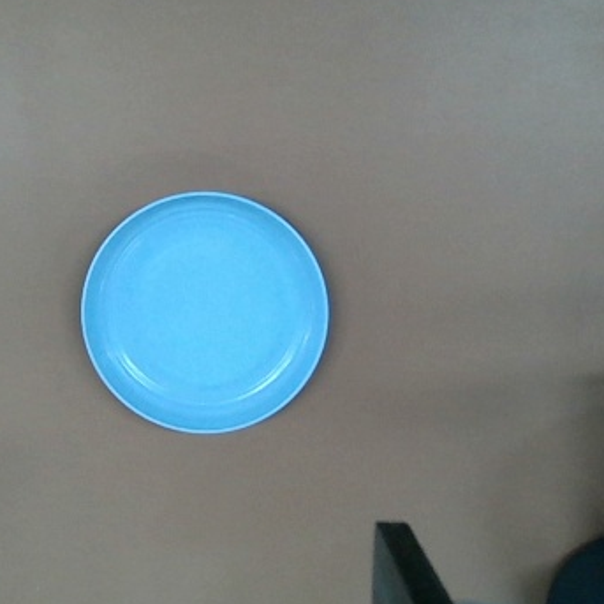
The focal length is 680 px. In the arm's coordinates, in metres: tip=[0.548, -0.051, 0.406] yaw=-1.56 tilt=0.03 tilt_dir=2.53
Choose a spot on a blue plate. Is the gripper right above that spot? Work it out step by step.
Blue plate: at (206, 303)
Spot straight below the gripper: (216, 293)
Gap right in the picture: about -0.008 m
Gap up in the picture: about -0.009 m
Picture right, in the arm's axes = (cos(yaw), sin(yaw)) = (cos(-1.56), sin(-1.56)) = (0.011, -1.000)
Picture up, in the arm's axes = (-sin(yaw), cos(yaw)) = (1.000, 0.011)
Move = gap right * picture right + gap up * picture up = -0.008 * (0.011, -1.000) + (-0.009) * (1.000, 0.011) = (-0.009, 0.008) m
New position = tip + move = (0.548, -0.051) + (-0.009, 0.008) = (0.539, -0.043) m
Length of the move = sqrt((-0.009)^2 + 0.008^2) = 0.012 m
Lined up (within 0.02 m)? 0.012 < 0.02, so yes
